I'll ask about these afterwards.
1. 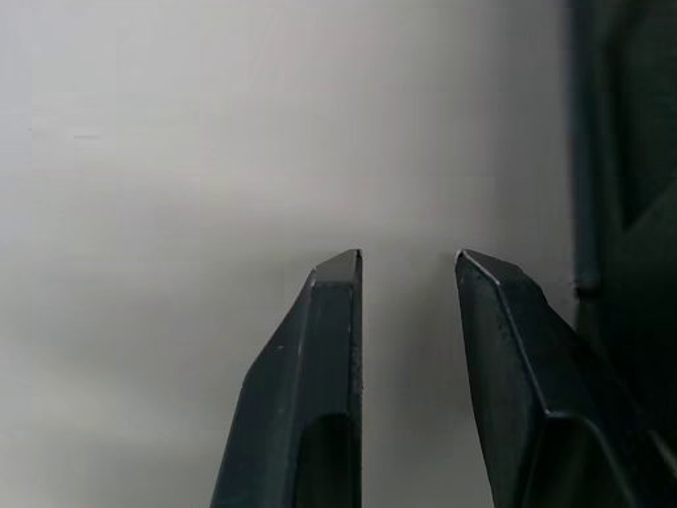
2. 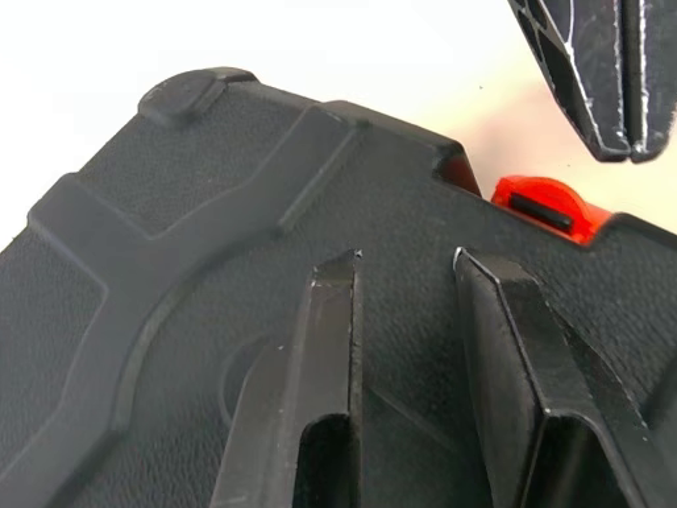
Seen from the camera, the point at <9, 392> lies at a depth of 128 millimeters.
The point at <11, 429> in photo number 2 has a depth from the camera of 123 millimeters.
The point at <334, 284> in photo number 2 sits 81 millimeters from the camera.
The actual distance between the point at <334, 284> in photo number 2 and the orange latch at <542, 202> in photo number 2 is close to 67 millimeters.
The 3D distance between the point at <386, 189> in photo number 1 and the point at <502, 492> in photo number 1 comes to 63 millimeters.
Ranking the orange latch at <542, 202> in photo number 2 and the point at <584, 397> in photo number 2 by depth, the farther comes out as the orange latch at <542, 202> in photo number 2.
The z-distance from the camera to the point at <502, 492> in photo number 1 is 70 millimeters.
